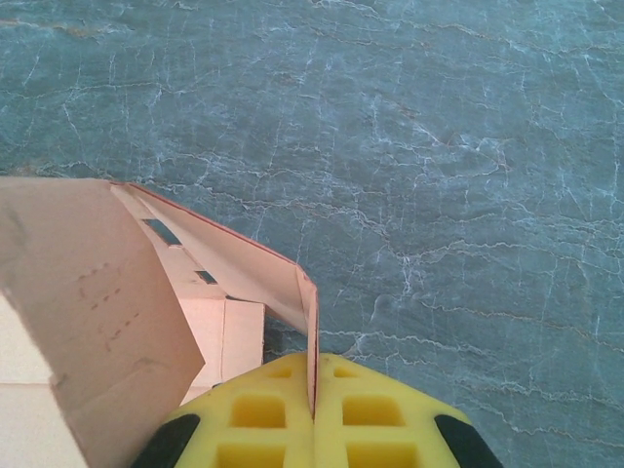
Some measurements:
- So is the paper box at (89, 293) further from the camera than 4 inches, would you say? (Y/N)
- N.
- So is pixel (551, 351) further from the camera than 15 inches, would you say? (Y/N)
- N.
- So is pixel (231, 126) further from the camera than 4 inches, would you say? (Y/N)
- Y.
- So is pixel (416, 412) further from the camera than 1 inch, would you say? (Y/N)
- Y.
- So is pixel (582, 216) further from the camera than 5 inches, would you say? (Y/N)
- Y.
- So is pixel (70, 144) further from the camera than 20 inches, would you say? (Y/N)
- N.
